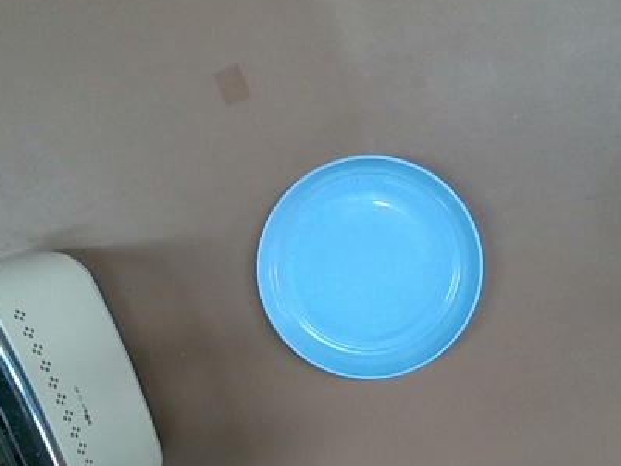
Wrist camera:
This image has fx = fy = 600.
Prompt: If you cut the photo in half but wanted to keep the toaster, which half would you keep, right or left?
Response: left

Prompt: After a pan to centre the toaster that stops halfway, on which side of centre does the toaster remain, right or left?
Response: left

